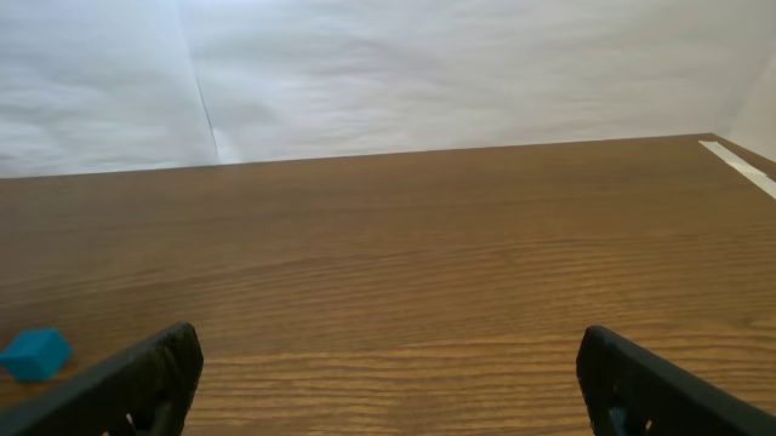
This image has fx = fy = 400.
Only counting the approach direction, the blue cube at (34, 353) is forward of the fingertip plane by 13.2 cm.
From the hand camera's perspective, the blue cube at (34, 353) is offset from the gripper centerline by 14.9 cm down.
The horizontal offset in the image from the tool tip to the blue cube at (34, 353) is 26.2 cm left.
